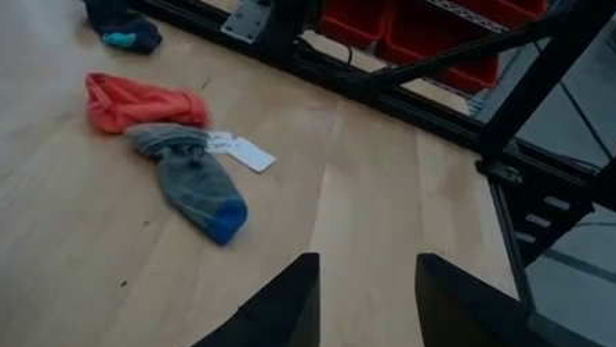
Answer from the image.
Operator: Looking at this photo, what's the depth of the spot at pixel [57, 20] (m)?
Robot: 0.56
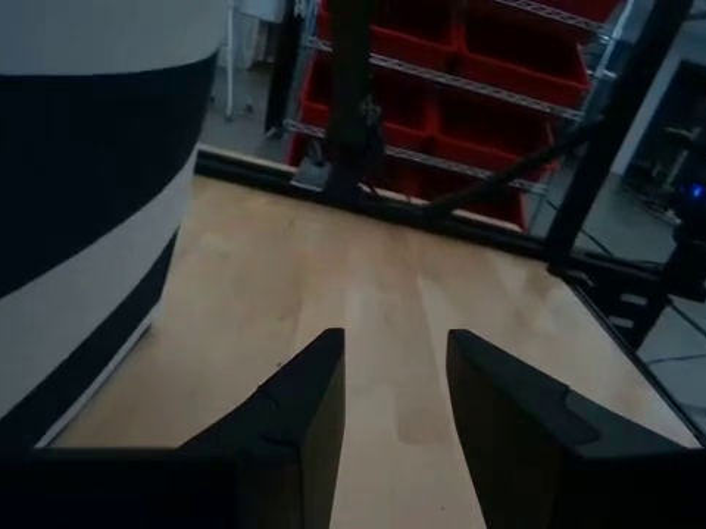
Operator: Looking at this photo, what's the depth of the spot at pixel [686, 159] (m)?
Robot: 5.27
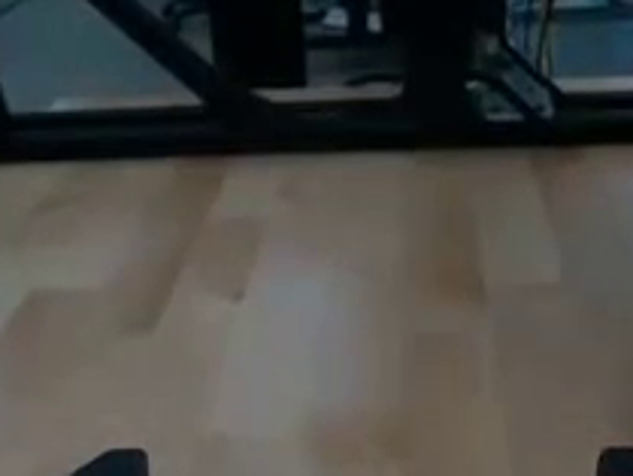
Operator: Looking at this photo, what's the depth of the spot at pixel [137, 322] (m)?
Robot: 0.53
